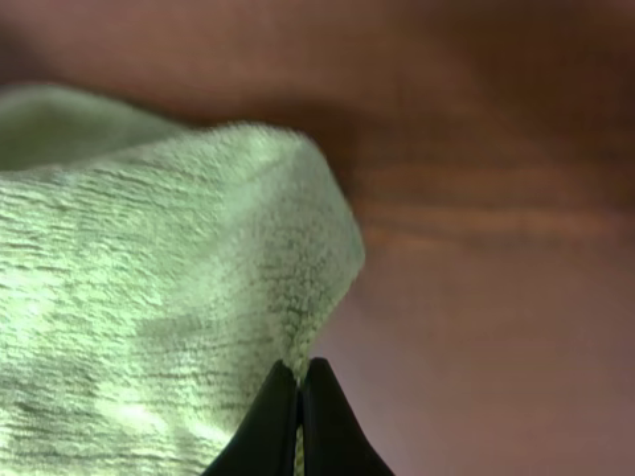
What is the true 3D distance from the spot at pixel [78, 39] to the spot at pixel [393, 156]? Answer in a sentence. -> The distance from the spot at pixel [78, 39] to the spot at pixel [393, 156] is 21.0 cm.
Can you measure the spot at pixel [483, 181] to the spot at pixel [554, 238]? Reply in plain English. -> Straight-line distance, the spot at pixel [483, 181] to the spot at pixel [554, 238]: 5.2 cm.
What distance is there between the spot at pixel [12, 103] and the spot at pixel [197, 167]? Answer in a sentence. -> Measured point to point, the spot at pixel [12, 103] and the spot at pixel [197, 167] are 13.3 cm apart.
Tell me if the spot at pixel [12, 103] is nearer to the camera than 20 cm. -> no
